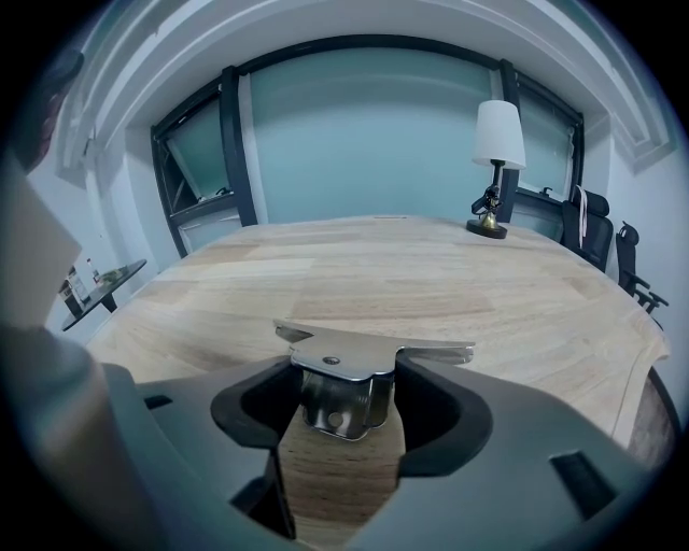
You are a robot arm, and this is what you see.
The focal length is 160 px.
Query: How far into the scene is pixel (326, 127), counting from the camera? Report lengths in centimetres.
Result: ~70.6 centimeters
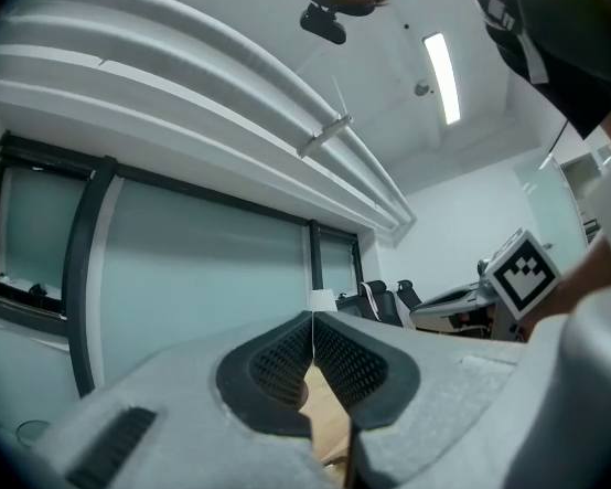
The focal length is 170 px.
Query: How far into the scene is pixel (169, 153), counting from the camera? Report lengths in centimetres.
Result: ~63.8 centimeters
